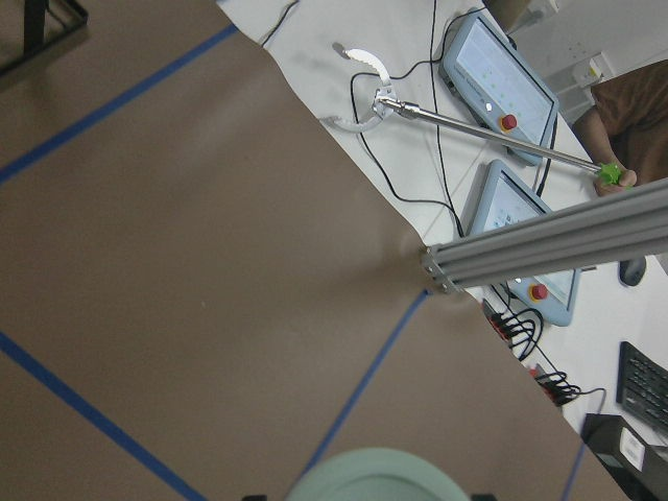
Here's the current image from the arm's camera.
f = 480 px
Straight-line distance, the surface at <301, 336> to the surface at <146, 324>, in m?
0.159 m or so.
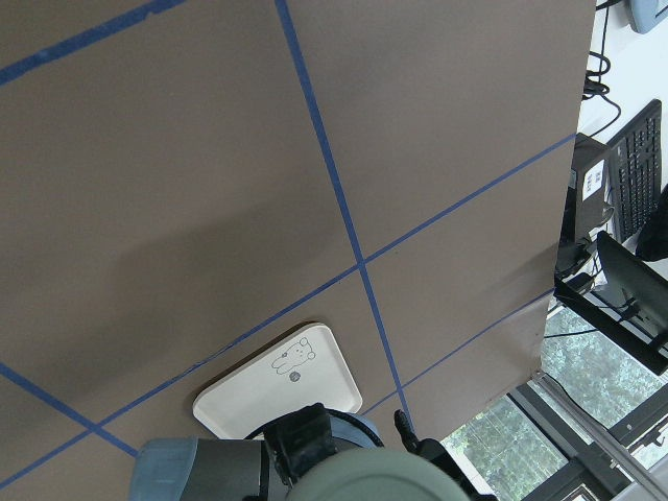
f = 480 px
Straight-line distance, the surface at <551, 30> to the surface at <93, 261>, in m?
0.581 m or so.
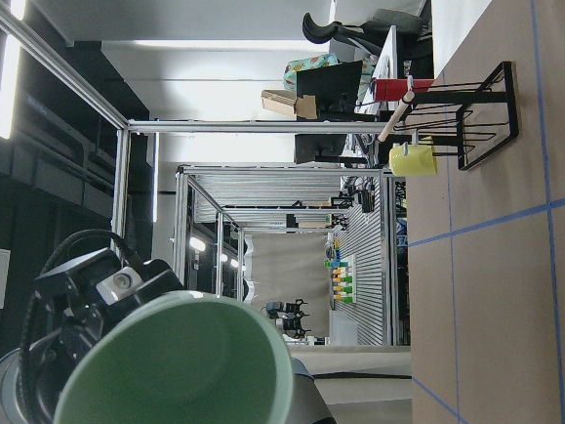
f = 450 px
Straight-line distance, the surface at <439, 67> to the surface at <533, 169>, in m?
0.871 m or so.
